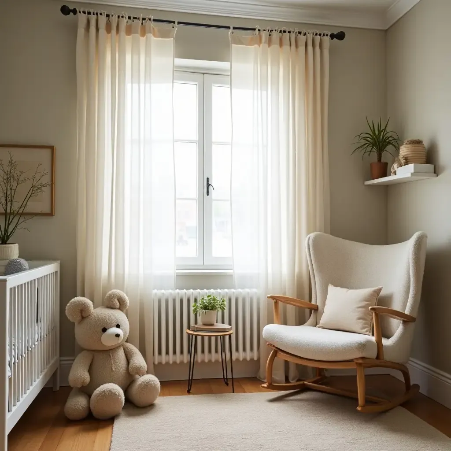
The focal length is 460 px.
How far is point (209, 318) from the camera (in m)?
2.936
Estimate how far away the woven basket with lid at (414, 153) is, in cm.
293.2
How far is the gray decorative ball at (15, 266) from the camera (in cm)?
247.5
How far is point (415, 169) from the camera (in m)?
2.869
